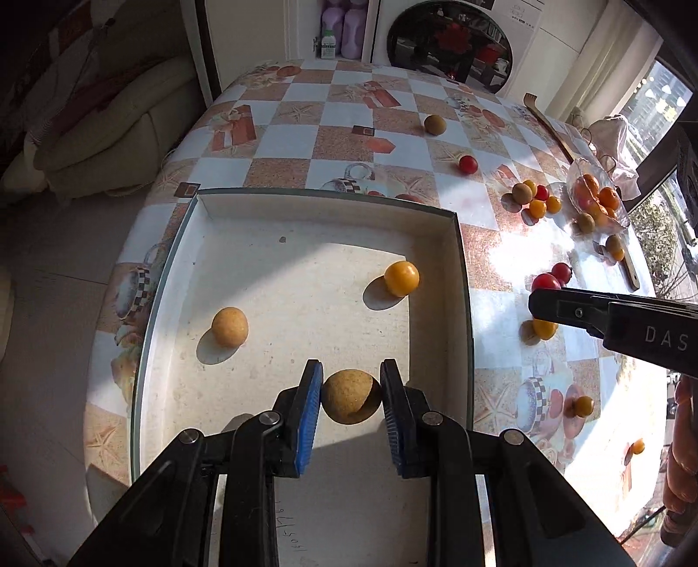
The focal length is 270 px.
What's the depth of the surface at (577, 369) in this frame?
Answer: 7.4 in.
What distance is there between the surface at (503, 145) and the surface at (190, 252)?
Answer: 16.1 in.
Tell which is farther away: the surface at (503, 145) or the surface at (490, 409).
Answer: The surface at (503, 145).
